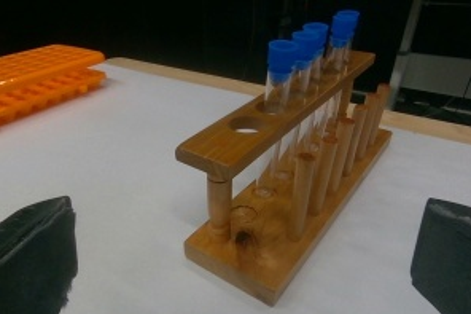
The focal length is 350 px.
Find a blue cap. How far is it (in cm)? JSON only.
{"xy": [282, 54], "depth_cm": 19.3}
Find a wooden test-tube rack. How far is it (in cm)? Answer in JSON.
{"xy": [242, 246], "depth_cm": 21.9}
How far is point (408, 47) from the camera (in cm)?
143.1
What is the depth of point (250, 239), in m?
0.224
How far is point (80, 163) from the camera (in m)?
0.341
